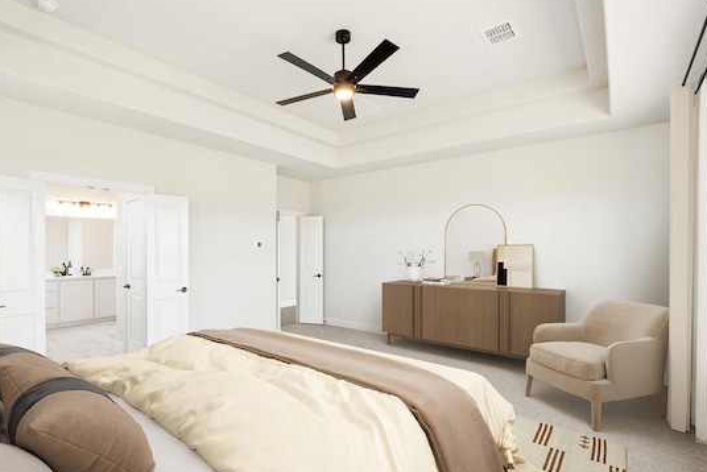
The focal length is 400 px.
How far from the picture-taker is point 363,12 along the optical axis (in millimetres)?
2962

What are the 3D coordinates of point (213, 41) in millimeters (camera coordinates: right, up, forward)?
(-1185, 1628, 3324)

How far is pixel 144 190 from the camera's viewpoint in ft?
13.9

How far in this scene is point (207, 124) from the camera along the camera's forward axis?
423 centimetres

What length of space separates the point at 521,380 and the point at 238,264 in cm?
366

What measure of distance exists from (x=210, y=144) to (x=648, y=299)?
5.10 meters

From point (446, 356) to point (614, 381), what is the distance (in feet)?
6.98

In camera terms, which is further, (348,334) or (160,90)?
(348,334)

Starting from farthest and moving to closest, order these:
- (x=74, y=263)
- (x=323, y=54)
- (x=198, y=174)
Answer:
(x=74, y=263) → (x=198, y=174) → (x=323, y=54)

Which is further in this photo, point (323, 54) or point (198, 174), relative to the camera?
point (198, 174)

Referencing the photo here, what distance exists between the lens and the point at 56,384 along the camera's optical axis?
118 centimetres

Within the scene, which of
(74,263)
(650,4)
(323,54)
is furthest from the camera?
(74,263)

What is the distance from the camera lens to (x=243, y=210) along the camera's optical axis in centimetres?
535

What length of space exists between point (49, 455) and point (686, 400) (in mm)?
3730

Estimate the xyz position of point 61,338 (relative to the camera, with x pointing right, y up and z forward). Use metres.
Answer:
(-4.33, -1.51, 5.58)

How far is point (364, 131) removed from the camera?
216 inches

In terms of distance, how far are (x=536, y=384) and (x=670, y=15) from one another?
10.2 ft

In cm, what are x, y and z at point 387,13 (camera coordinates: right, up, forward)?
(24, 163, 299)

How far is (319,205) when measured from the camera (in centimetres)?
702

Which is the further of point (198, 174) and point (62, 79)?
point (198, 174)

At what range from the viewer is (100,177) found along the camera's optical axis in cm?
392

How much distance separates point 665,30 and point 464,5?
4.00 feet

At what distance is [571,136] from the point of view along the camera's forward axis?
4573 mm
